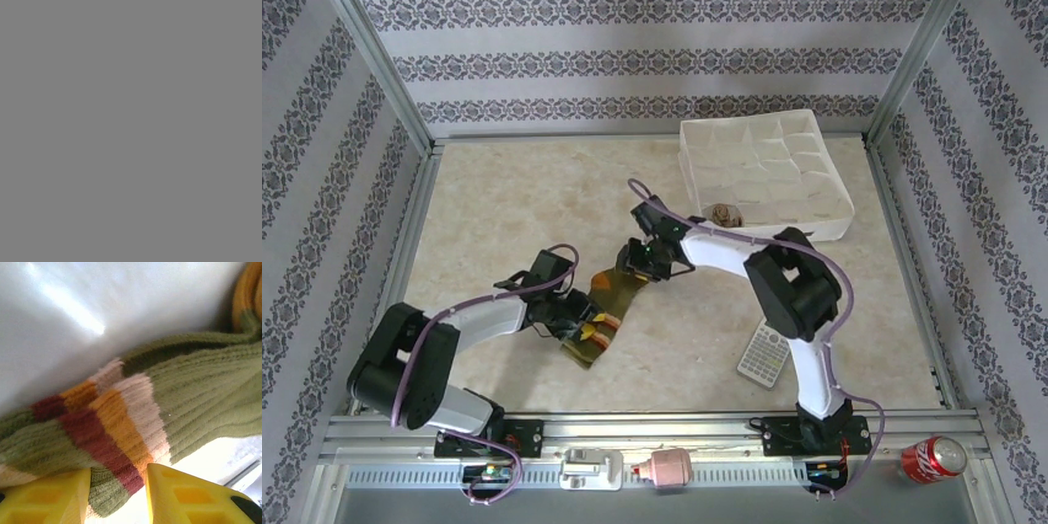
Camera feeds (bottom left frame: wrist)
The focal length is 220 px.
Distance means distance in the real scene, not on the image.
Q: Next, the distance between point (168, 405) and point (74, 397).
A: 1.4 inches
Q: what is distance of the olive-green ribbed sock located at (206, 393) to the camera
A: 3.4 inches
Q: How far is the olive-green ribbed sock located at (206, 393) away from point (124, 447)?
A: 1.5 inches
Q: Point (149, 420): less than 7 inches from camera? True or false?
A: true
